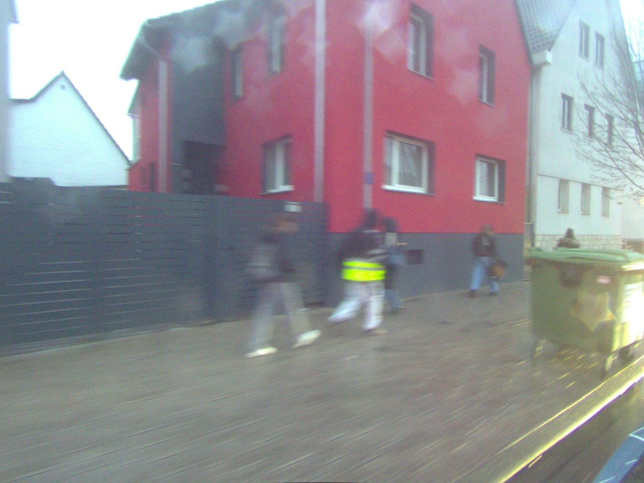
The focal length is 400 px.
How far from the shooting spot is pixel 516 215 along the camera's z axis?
39.3 feet

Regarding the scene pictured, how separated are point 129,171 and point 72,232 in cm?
1323

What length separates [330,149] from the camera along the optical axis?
7.40 m

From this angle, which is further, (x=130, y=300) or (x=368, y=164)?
(x=368, y=164)

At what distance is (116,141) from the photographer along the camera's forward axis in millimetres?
22957

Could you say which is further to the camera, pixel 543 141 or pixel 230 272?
pixel 543 141

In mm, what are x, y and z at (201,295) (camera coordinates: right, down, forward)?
(-1763, 762, 5874)

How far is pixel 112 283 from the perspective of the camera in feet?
16.8

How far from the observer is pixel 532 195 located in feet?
43.7

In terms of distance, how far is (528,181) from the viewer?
43.9 feet

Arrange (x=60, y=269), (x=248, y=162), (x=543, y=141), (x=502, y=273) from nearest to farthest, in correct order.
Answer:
(x=60, y=269) → (x=502, y=273) → (x=248, y=162) → (x=543, y=141)

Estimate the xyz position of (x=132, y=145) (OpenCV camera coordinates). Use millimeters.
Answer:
(-8126, -3975, 17084)

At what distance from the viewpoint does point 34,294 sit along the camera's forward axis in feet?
15.2

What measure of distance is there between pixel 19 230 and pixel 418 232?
7169 millimetres

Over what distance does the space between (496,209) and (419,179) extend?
307cm

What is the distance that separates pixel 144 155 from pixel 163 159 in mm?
3338

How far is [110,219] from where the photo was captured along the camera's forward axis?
508cm

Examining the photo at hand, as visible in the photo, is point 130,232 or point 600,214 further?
point 600,214

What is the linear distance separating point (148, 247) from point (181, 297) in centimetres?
84

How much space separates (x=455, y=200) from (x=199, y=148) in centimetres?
752

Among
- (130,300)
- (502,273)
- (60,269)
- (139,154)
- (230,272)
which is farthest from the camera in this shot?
(139,154)

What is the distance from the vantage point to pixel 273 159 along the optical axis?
994 centimetres

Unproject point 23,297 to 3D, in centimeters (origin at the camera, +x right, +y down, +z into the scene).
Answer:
(-339, 61, 454)
